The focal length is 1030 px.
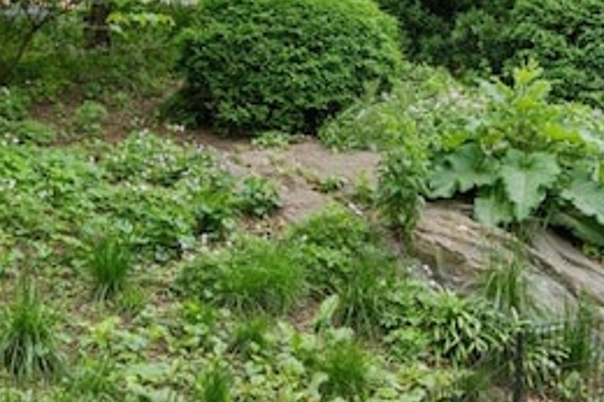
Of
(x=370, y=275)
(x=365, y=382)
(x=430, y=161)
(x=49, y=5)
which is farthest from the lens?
(x=49, y=5)

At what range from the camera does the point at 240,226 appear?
23.0 feet

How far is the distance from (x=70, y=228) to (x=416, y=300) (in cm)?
217

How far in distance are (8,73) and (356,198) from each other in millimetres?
4291

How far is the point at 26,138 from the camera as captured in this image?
335 inches

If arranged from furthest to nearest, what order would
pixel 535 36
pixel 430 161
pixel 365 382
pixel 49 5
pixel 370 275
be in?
pixel 535 36 > pixel 49 5 > pixel 430 161 > pixel 370 275 > pixel 365 382

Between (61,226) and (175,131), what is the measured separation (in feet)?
10.0

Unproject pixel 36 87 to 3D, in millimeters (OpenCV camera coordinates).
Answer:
(-2505, -1088, 10080)

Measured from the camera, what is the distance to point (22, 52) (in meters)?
9.90

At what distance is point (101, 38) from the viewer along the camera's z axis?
1207 centimetres

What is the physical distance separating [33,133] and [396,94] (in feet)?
10.7

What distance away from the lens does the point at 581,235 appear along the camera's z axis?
7.39 m

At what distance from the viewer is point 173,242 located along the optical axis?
6497mm

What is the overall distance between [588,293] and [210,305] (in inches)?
102

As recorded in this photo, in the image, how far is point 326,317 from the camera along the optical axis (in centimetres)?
561

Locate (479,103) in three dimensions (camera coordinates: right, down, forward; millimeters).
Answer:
(1753, -962, 9966)

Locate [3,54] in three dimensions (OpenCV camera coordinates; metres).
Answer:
(-2.90, -1.44, 10.43)

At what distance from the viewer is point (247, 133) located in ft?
30.9

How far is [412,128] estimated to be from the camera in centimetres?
701

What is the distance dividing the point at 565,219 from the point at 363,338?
7.41 feet

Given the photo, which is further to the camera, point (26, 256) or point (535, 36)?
point (535, 36)

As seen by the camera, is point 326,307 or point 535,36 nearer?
point 326,307

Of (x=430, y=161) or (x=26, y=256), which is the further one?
(x=430, y=161)
